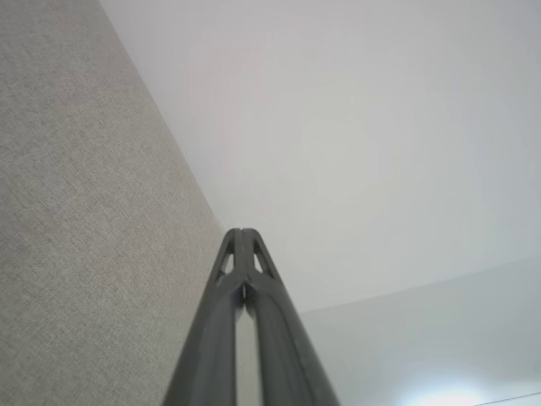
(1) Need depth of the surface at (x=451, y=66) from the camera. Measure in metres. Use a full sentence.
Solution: Relative to the camera, the surface at (x=451, y=66) sits at a depth of 0.488 metres.
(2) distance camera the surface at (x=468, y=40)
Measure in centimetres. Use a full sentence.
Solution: The range from the camera to the surface at (x=468, y=40) is 46.3 centimetres.
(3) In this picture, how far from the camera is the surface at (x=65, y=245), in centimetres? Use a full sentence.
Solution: The surface at (x=65, y=245) sits 17.5 centimetres from the camera.
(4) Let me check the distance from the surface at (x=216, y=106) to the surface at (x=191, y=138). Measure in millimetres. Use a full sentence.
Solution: The surface at (x=216, y=106) and the surface at (x=191, y=138) are 92 millimetres apart.
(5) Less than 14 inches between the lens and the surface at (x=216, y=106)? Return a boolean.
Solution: False
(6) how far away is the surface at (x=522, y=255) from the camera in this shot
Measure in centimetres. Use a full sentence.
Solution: The camera sees the surface at (x=522, y=255) at a depth of 72.4 centimetres.
